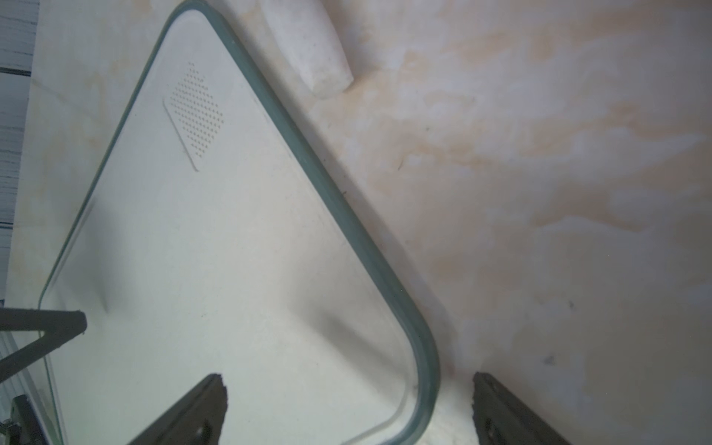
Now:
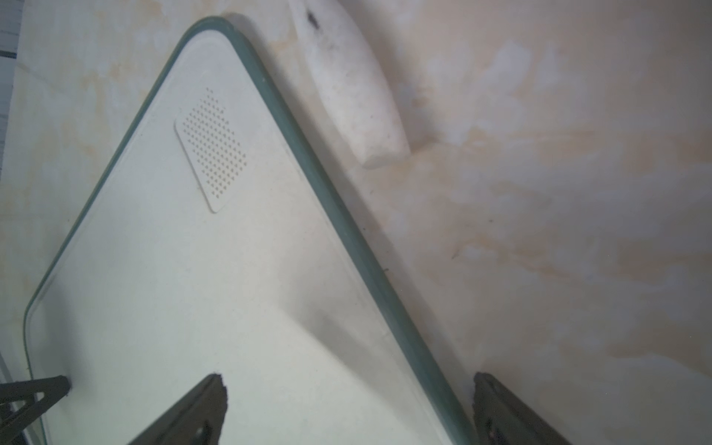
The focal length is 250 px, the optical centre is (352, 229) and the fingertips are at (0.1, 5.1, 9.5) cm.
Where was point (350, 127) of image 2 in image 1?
[298, 57]
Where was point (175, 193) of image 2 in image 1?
[165, 161]
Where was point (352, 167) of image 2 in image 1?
[312, 107]
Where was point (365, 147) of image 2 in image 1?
[311, 72]
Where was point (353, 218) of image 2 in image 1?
[315, 152]
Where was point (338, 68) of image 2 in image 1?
[286, 9]
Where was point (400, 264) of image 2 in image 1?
[356, 184]
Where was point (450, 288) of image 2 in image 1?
[398, 196]
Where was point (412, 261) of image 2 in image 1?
[365, 179]
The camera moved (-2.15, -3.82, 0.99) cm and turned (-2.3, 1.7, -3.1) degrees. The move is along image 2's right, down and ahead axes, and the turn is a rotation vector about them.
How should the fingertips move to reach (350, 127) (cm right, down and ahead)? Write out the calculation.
Match in image 1: (298, 57)
Lens distortion: small
Corrected for the turn = (298, 57) rotated by (2.3, -1.7, 3.1) degrees = (298, 38)
Disparity in y = 38 - 127 = -89 px
Pixels from centre = 38 - 229 = -191 px
Depth = (focal length · move down - pixels from centre · move ahead) / disparity = (250 · (-3.82) - (-191) · 0.99) / (-89) = (-955 - (-189.09)) / (-89) = -765.91 / (-89) = 8.6 cm
Right of the camera ≈ -0.1 cm
Down from the camera ≈ -3.3 cm
Offset = (right, down, depth) - fingertips = (-0.1, -3.3, 8.6) - (0.1, 5.1, 9.5) = (-0.2, -8.4, -0.9) cm
Between the fingers? no
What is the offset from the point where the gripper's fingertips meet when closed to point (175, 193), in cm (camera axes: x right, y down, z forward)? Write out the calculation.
Match in image 1: (165, 161)
Lens distortion: small
Corrected for the turn = (165, 161) rotated by (2.3, -1.7, 3.1) degrees = (155, 138)
Disparity in y = 138 - 193 = -55 px
Pixels from centre = 138 - 229 = -91 px
Depth = (focal length · move down - pixels from centre · move ahead) / disparity = (250 · (-3.82) - (-91) · 0.99) / (-55) = (-955 - (-90.09)) / (-55) = -864.91 / (-55) = 15.7 cm
Right of the camera ≈ -11.1 cm
Down from the camera ≈ -2.1 cm
Offset = (right, down, depth) - fingertips = (-11.1, -2.1, 15.7) - (0.1, 5.1, 9.5) = (-11.2, -7.2, 6.2) cm
Between the fingers? no
